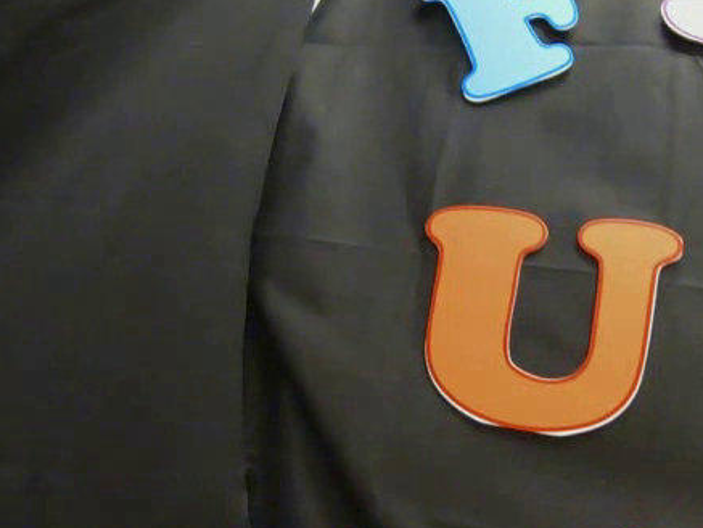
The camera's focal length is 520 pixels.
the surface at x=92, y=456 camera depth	57cm
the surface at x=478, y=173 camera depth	66cm
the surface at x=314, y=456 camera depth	70cm
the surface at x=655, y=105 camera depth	57cm
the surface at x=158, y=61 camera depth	63cm
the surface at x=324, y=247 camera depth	71cm
